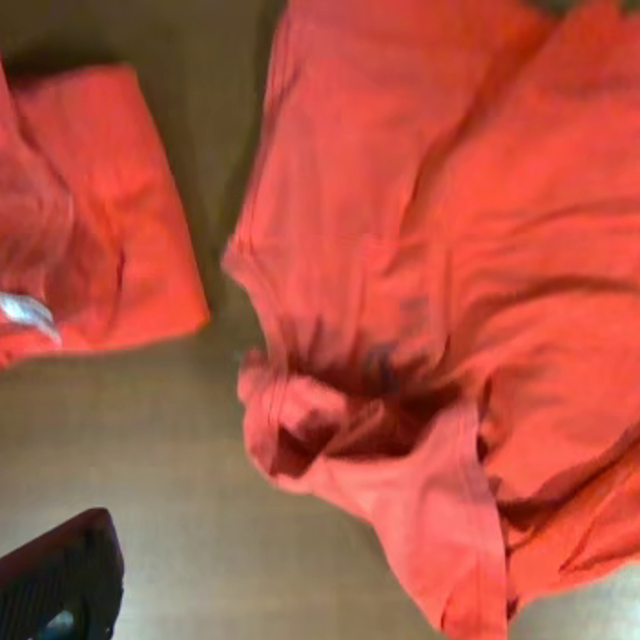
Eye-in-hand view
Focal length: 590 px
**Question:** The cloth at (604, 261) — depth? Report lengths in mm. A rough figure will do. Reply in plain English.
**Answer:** The depth of the cloth at (604, 261) is 418 mm.

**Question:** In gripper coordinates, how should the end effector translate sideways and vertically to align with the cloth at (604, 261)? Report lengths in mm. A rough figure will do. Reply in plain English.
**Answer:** The alignment correction needed for the cloth at (604, 261) in the gripper's own frame is 144 mm to the right and 69 mm down.

